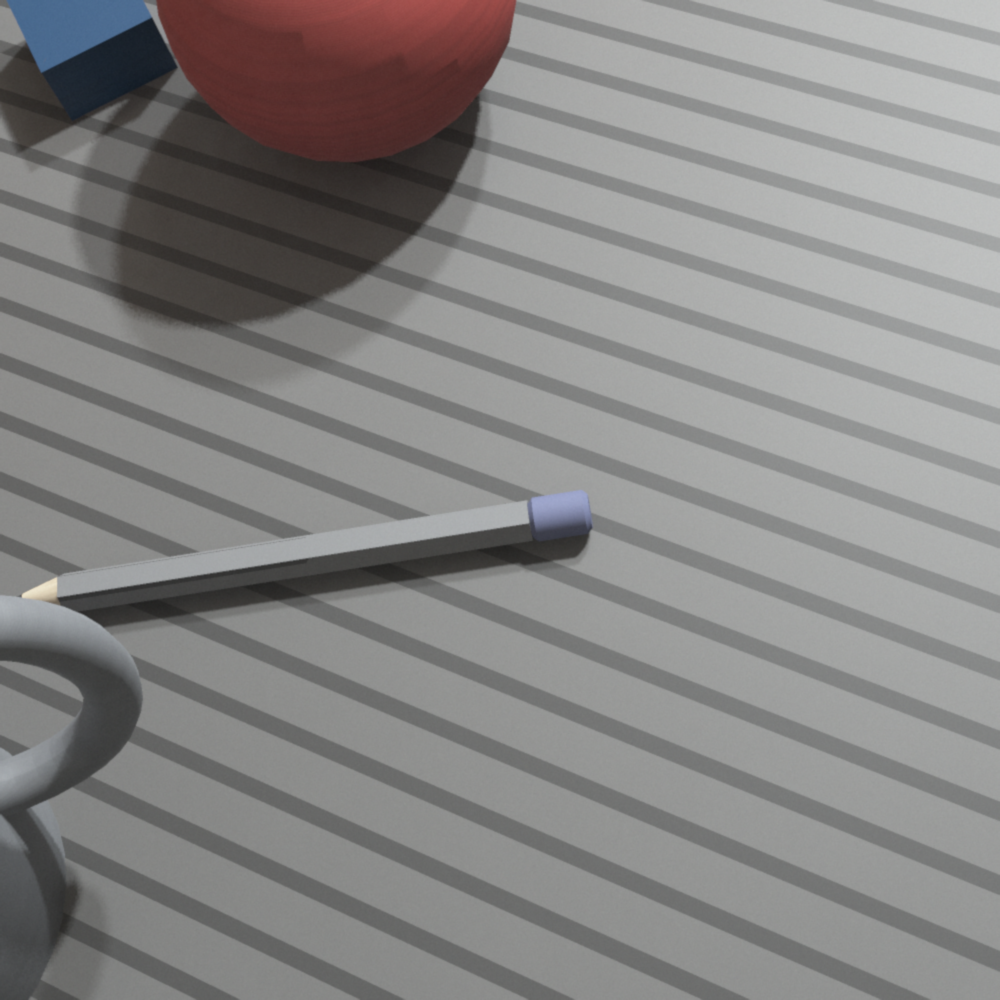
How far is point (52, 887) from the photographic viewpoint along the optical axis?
0.307m

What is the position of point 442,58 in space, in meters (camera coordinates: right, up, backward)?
(-0.011, 0.088, -0.325)

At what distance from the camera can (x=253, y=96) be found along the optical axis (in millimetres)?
327

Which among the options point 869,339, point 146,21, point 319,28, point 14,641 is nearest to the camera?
point 14,641

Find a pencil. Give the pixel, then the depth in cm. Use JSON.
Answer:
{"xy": [321, 553], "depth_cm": 32.4}

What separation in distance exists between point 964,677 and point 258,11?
18.4cm

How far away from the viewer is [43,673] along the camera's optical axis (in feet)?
1.087

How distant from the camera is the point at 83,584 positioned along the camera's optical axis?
32.9cm

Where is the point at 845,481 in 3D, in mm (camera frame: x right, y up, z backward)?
(68, 4, -322)

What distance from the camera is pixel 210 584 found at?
1.073ft

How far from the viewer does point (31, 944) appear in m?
0.299

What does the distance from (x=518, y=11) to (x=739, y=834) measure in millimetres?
196

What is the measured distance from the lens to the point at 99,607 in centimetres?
33.0

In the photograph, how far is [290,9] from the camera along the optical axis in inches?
12.30

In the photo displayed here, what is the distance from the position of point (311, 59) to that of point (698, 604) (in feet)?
0.425

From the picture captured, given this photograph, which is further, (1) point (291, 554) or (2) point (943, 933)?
(1) point (291, 554)

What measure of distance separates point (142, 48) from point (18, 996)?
0.210m

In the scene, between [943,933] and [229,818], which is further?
[229,818]
